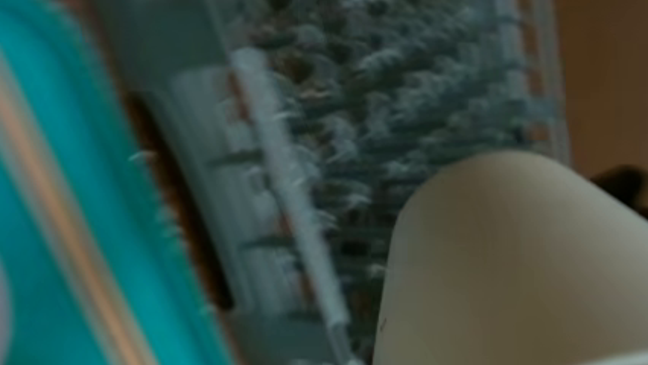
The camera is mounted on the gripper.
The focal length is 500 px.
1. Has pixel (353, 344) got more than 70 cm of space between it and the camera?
No
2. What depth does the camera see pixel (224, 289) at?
Approx. 33.1 cm
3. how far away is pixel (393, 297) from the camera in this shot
Approx. 10.2 cm
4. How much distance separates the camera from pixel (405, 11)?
Approx. 49.6 cm
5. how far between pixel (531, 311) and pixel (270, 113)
Approx. 19.6 cm
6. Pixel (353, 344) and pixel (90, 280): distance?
Approx. 15.1 cm
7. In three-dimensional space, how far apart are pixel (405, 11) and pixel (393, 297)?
Approx. 44.4 cm
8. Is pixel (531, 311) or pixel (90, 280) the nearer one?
Pixel (531, 311)
